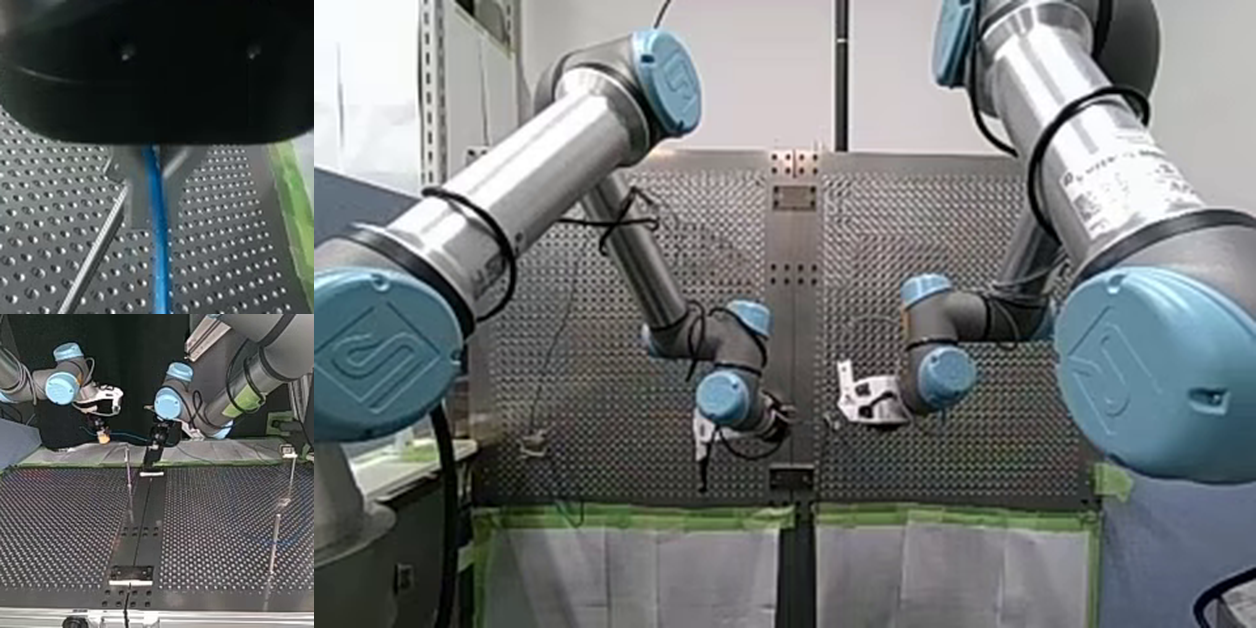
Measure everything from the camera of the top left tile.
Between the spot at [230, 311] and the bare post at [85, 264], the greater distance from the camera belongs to the spot at [230, 311].
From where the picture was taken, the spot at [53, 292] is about 339 mm away.
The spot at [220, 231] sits 500 mm from the camera.
